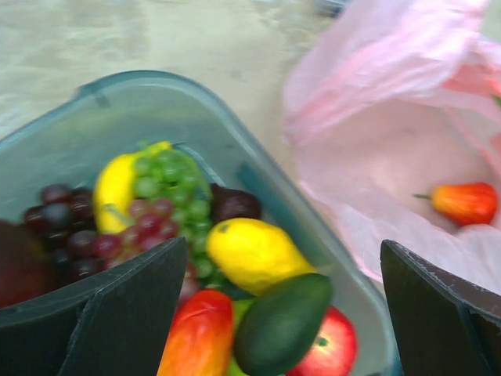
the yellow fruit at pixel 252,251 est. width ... 6 cm
